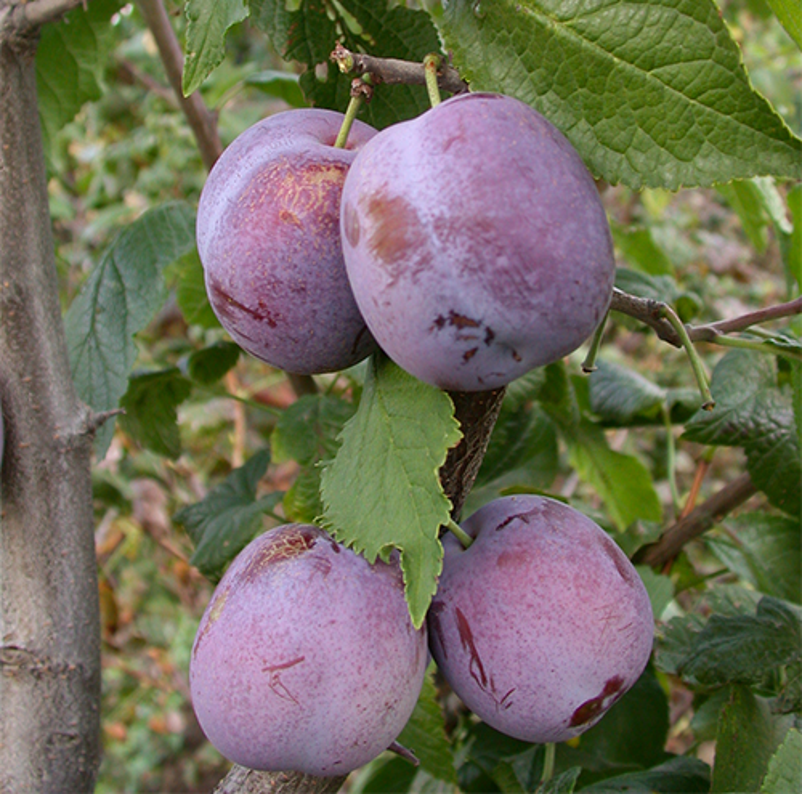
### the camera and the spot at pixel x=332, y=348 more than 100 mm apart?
yes

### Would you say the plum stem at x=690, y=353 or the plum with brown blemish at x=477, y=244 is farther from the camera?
plum stem

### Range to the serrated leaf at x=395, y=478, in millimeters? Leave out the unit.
215

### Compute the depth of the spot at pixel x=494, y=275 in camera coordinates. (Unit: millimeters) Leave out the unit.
191

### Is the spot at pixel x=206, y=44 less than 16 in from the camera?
yes

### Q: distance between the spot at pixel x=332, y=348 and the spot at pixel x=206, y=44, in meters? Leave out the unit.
0.060

